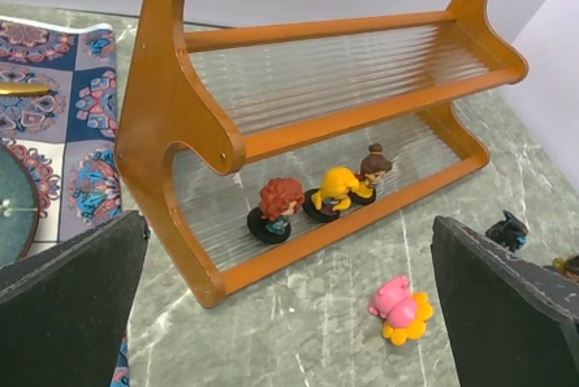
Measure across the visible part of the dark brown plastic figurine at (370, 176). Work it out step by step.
True size ~ 6.4 cm
Endpoints: (357, 203), (382, 154)
Apparent size = sqrt((382 - 357)**2 + (203 - 154)**2) = 55 px
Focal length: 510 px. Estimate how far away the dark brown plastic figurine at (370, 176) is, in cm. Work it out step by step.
Depth = focal length * true size / apparent size = 510 * 6.4 / 55 = 59.3 cm
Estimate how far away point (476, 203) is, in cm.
71.9
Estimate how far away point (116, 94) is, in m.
0.574
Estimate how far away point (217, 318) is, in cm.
45.3
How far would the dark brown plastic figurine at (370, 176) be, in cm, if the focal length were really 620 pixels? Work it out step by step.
Depth = focal length * true size / apparent size = 620 * 6.4 / 55 = 72.1 cm
